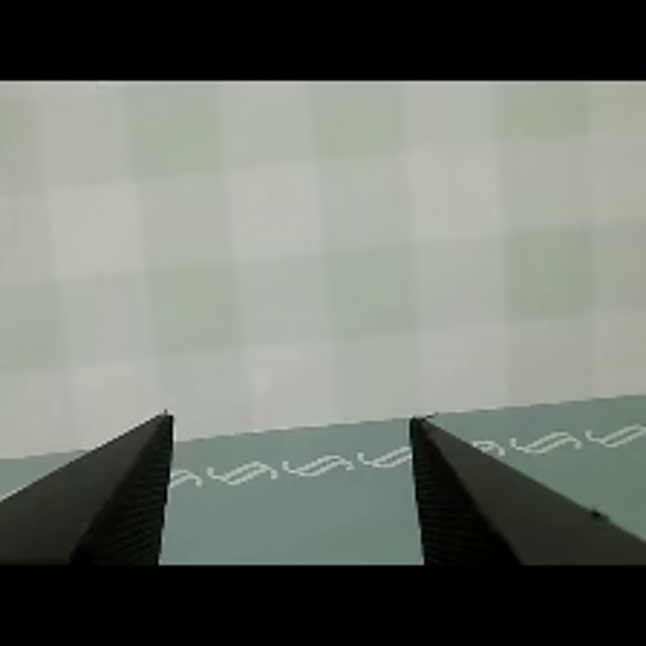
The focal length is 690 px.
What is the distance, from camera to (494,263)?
0.30 meters

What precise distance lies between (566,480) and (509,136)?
0.509 feet

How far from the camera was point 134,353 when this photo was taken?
307mm

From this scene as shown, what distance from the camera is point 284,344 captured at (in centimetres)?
30.6

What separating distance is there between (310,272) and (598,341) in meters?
0.13

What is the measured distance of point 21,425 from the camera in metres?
0.31

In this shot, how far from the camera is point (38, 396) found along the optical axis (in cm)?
30.9

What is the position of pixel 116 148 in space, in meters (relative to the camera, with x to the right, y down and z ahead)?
(-0.078, -0.079, 0.295)

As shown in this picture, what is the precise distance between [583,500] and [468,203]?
14.5 cm

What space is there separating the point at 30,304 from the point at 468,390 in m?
0.20

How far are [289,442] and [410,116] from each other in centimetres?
15.1

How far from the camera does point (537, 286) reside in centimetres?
30.3

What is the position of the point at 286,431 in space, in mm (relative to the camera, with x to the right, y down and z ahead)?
(-6, 44, 312)

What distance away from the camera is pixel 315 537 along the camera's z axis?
31.8 cm

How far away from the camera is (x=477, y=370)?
308 millimetres

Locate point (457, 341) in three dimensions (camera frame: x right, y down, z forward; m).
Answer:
(0.069, 0.003, 0.306)

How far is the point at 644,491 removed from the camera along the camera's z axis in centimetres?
31.6

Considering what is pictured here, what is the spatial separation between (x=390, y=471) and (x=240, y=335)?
0.09 meters
